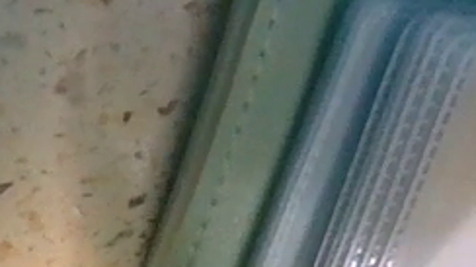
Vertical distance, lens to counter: 58 millimeters
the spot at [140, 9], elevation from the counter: 0 millimeters
